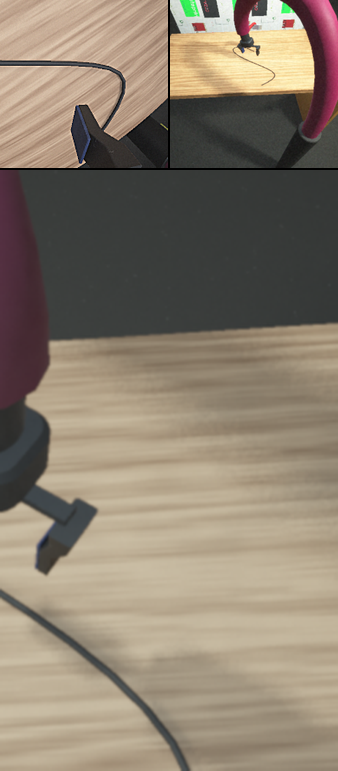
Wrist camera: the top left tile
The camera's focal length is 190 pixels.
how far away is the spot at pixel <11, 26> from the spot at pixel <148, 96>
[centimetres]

23.1 centimetres.

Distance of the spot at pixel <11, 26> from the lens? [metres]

0.161 metres.

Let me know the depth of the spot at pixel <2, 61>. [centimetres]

16.5 centimetres.

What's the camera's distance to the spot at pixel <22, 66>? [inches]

7.1 inches.

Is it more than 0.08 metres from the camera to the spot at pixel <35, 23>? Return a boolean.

True

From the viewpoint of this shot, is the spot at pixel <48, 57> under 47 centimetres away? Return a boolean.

True

